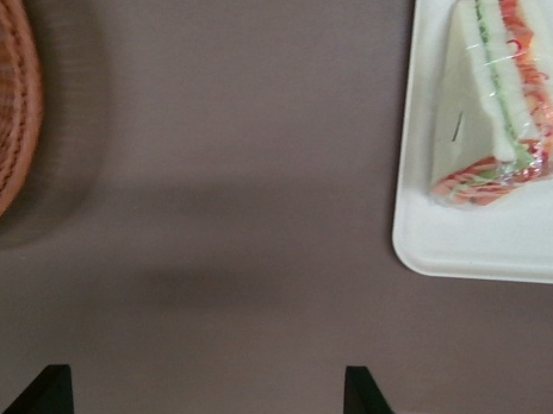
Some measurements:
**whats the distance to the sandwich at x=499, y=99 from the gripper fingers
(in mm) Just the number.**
216

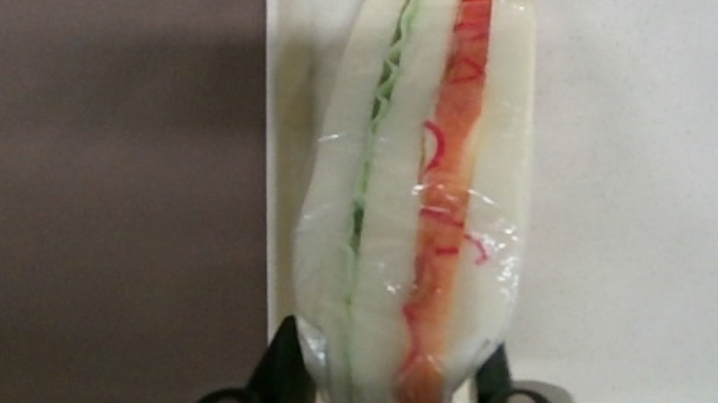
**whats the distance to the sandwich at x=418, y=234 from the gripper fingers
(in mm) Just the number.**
48

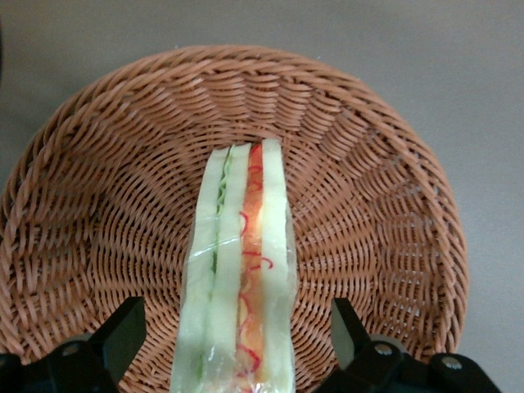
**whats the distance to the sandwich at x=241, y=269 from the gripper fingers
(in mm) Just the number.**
24

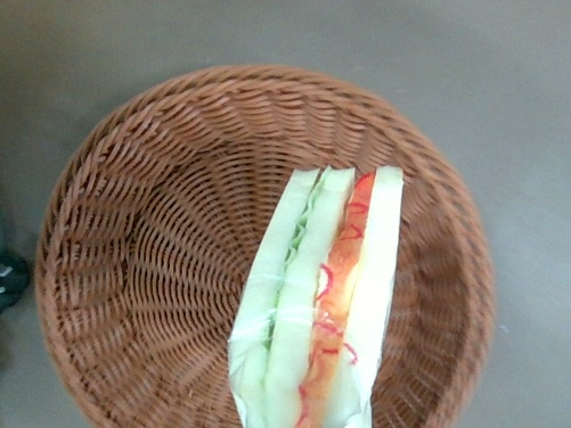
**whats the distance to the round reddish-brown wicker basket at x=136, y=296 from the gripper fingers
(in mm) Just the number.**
216

